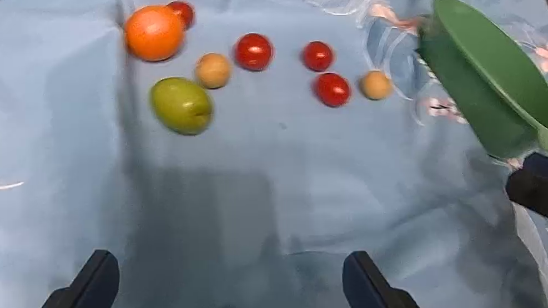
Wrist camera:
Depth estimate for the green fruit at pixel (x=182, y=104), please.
7.9 in.
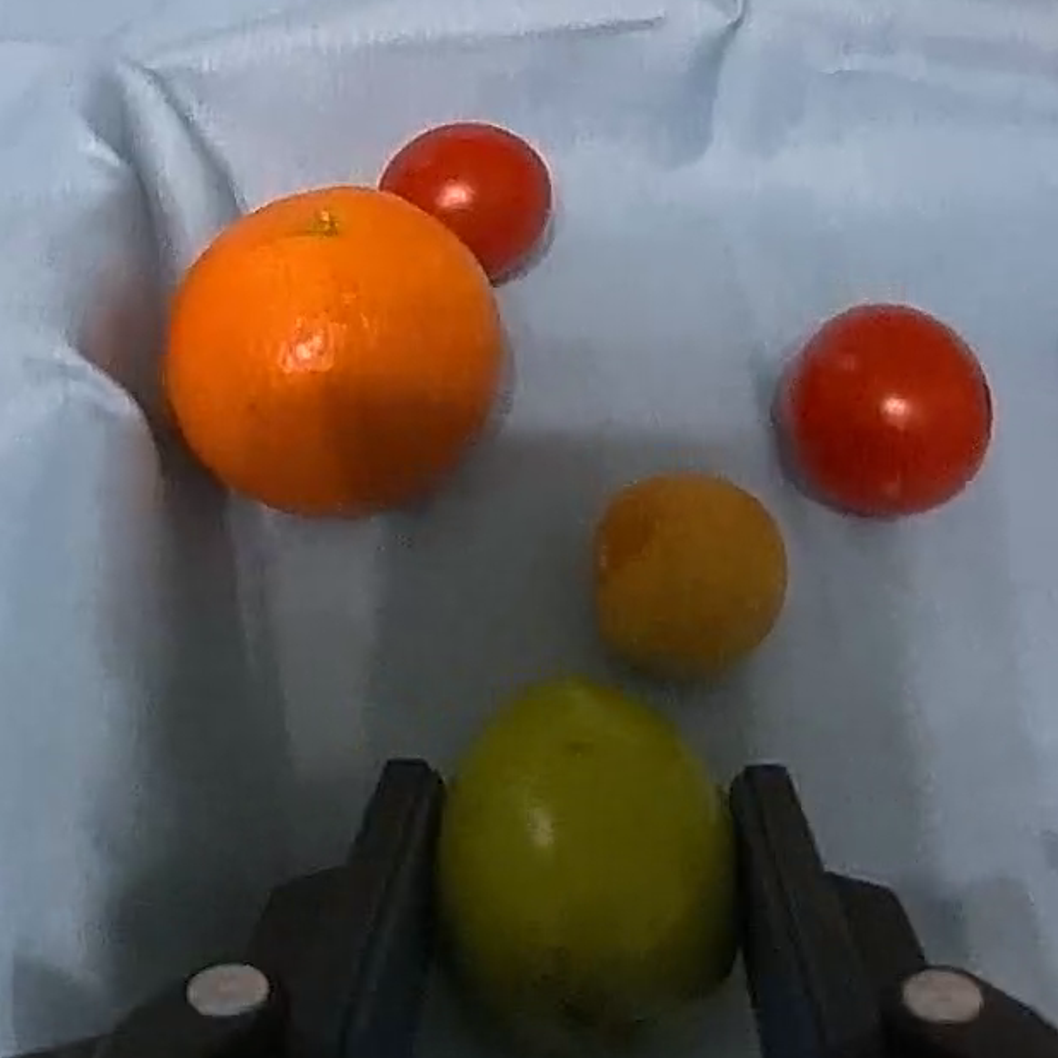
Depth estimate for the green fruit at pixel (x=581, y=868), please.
3.8 in.
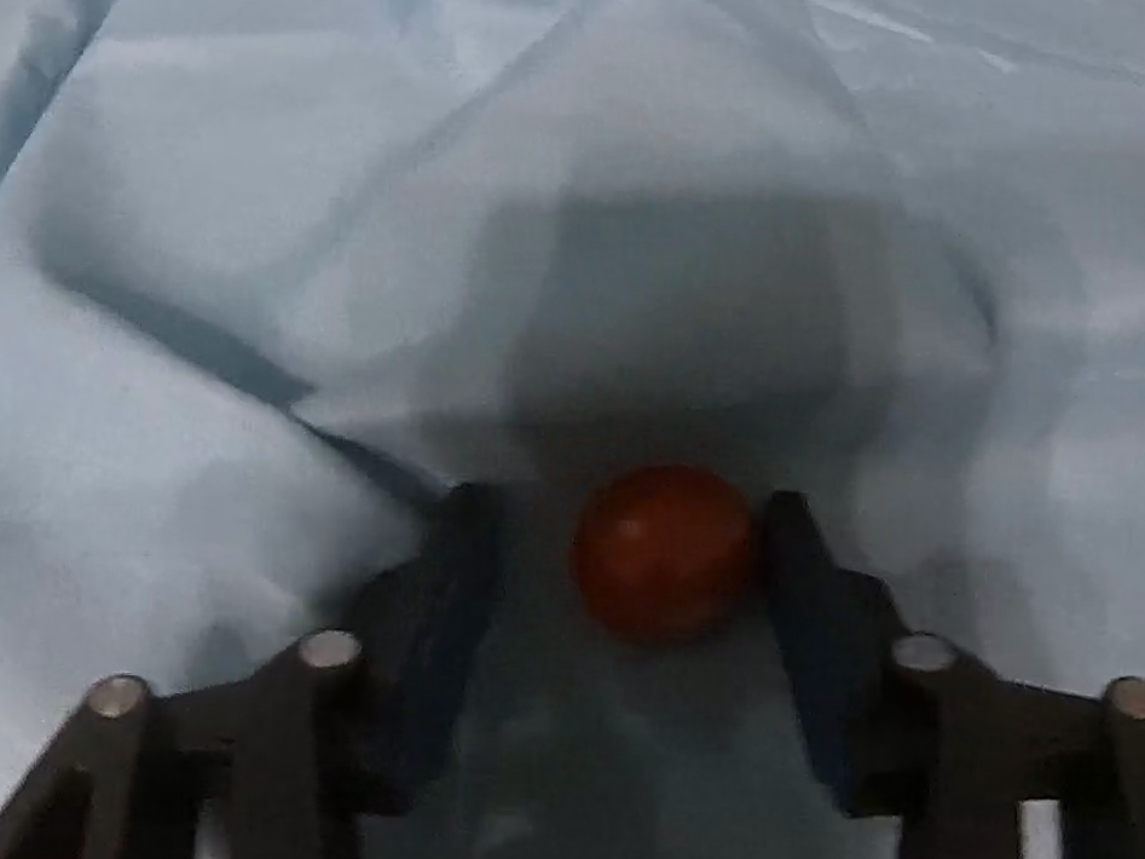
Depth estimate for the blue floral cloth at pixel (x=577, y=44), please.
5.6 in.
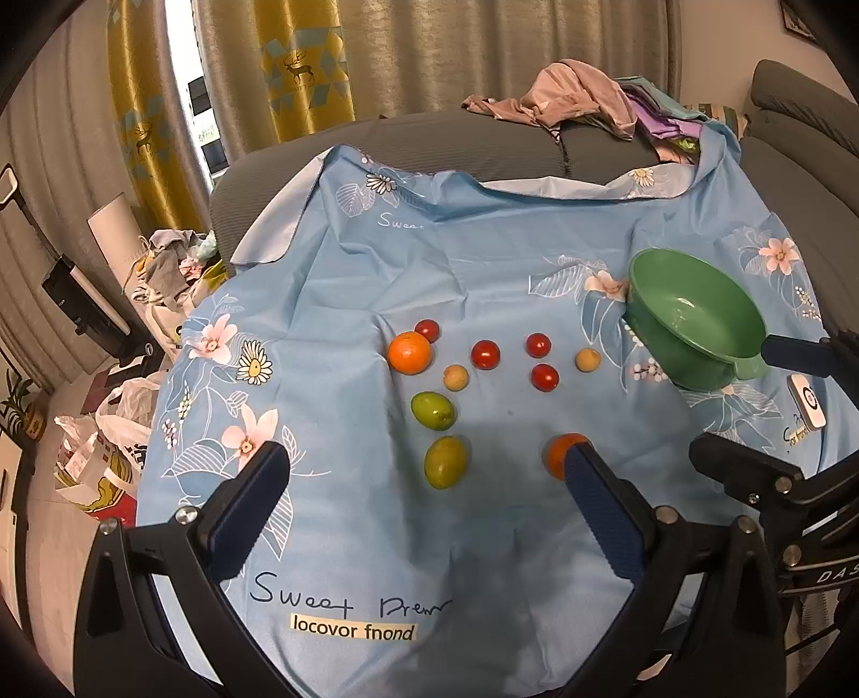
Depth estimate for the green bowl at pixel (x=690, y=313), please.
14.1 in.
